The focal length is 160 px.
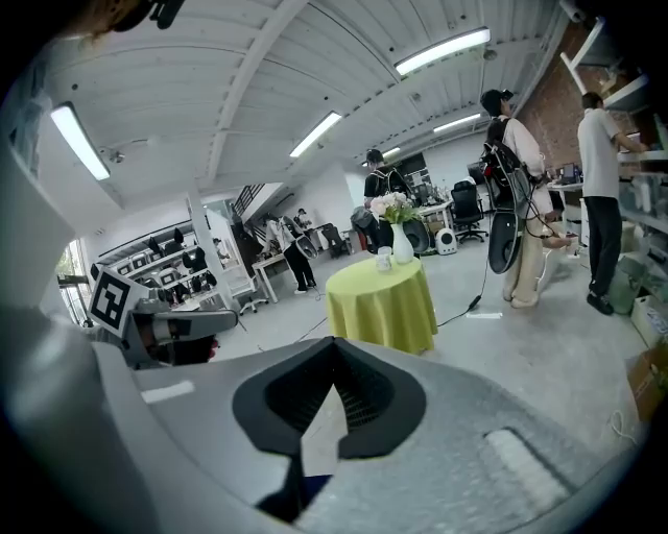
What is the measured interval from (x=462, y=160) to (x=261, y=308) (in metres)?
6.477

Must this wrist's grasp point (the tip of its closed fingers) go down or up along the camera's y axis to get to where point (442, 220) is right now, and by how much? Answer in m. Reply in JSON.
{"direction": "up", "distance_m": 0.758}

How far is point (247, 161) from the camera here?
8.716 ft

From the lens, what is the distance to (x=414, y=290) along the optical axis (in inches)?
22.73

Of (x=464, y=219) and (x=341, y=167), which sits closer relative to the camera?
(x=464, y=219)

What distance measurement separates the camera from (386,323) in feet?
1.851

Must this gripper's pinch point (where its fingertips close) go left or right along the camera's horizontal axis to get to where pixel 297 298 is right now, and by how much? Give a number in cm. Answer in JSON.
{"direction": "left", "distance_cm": 60.2}

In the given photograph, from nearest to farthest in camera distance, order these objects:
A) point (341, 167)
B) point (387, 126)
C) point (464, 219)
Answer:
point (464, 219)
point (387, 126)
point (341, 167)

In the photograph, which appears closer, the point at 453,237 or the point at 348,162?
the point at 453,237

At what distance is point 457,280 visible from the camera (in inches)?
58.12

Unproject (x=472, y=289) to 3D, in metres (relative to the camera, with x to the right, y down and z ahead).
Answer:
(1.338, 0.272, 1.233)

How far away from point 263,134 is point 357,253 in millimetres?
3464

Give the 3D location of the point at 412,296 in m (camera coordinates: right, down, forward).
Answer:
(0.310, 0.140, 0.579)

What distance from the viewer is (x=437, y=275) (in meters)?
1.732

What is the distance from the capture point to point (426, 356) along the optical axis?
831 mm

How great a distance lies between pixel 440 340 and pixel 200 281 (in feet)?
10.486

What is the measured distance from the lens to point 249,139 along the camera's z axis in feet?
6.728

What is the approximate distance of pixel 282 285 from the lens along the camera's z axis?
11.883ft

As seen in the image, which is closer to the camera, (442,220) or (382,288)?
(382,288)

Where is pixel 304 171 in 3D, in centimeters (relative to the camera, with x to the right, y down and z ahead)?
(-90.0, -265.9, 422.8)

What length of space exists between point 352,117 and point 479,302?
334.5 centimetres

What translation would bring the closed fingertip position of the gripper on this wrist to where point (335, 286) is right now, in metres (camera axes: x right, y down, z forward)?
(0.011, 0.064, 0.631)

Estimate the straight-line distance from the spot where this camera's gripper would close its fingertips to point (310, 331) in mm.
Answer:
1589

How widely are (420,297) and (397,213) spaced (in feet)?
1.208

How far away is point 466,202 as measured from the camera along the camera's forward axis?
7.645ft

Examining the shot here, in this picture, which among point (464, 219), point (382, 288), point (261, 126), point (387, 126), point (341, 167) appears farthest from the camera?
point (341, 167)

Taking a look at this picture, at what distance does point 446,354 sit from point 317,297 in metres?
1.807
